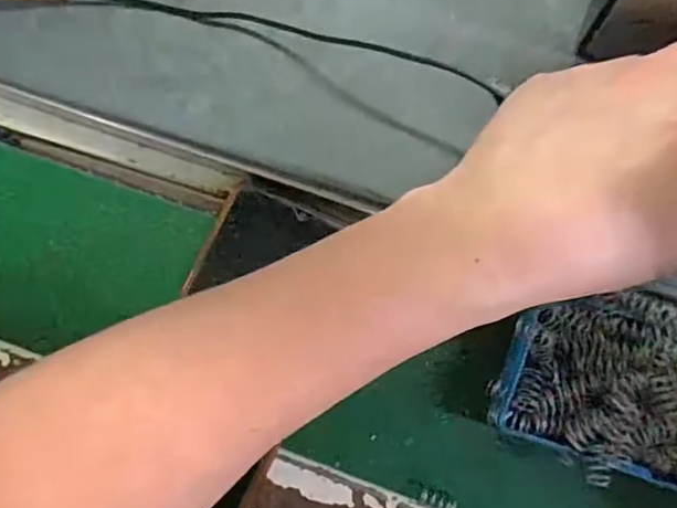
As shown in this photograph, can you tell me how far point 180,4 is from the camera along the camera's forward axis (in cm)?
32.0

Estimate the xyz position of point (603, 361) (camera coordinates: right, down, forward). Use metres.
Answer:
(0.117, 0.048, 0.284)

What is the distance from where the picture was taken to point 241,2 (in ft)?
1.045

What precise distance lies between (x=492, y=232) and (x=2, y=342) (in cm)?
27.1

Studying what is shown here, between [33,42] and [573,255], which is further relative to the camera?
[33,42]

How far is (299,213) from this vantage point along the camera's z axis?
322 mm

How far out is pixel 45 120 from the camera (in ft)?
1.153

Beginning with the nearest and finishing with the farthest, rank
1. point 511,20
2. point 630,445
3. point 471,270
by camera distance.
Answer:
point 471,270
point 630,445
point 511,20

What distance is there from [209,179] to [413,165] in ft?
0.363

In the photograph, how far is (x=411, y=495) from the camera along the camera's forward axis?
31.7 centimetres

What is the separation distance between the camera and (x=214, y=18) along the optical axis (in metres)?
0.319

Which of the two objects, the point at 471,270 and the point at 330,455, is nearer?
the point at 471,270

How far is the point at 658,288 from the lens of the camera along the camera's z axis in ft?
0.936

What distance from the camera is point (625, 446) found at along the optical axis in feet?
0.918

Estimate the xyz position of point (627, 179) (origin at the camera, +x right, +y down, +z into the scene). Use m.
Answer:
(0.091, -0.023, 0.202)

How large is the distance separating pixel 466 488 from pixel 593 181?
176 millimetres

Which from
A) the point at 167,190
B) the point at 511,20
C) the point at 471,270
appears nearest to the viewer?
the point at 471,270

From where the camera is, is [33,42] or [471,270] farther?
[33,42]

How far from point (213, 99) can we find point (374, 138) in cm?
8.2

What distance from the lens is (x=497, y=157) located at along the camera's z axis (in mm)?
218

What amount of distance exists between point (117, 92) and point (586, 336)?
0.255m

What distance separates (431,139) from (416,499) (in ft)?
0.575

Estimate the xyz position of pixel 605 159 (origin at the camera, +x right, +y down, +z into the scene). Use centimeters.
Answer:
(8.4, -3.0, 20.2)
